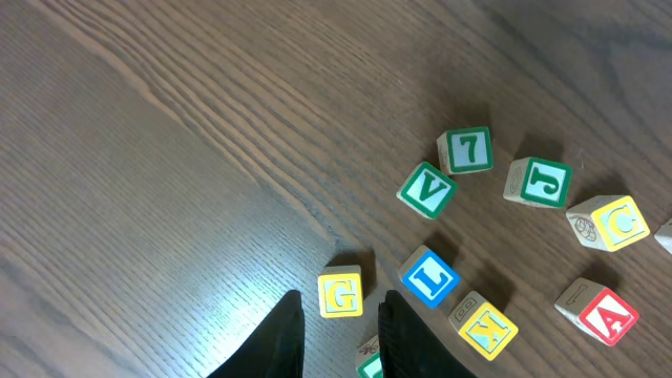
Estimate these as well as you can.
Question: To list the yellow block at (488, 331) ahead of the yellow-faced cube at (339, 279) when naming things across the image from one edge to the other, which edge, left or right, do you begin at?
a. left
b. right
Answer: b. right

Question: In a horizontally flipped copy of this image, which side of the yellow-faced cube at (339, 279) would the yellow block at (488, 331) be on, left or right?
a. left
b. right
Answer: a. left

